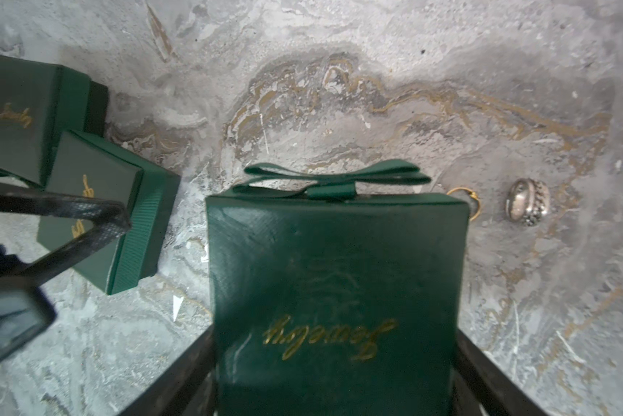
For the fingertips to be even with the green lift-off lid box at (98, 170), the arm must advance 4 in.
In the wrist camera view, aligning the jaws with the green lift-off lid box at (98, 170) takes a move of 6 in left and 1 in up.
